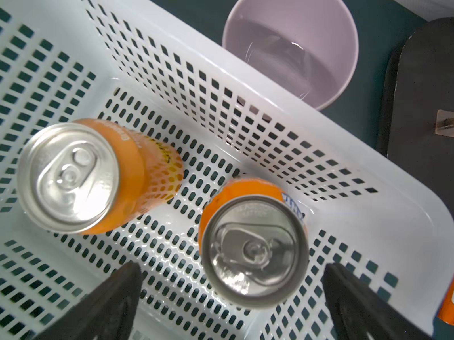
Which side would I find the orange can at 96,172 on relative to my fingers, left or right?
[a] left
[b] right
Answer: a
Lateral offset, tool tip to the white perforated basket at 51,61?
[a] 15 cm right
[b] 15 cm left
Answer: b
What's the approach-axis offset to the white perforated basket from the fingertips?
[a] 12 cm
[b] 24 cm
[c] 6 cm
[d] 48 cm
Answer: a
Is the orange can at 96,172 beyond where the jaws end up after a 4 cm advance along their pointing direction?
[a] Yes
[b] No
Answer: b
In this wrist-cam shot, should you move up or down to point straight at the white perforated basket?
[a] down
[b] up
Answer: b
camera view, up or down, to get the fingers pointed at the orange can at 96,172
[a] down
[b] up
Answer: b
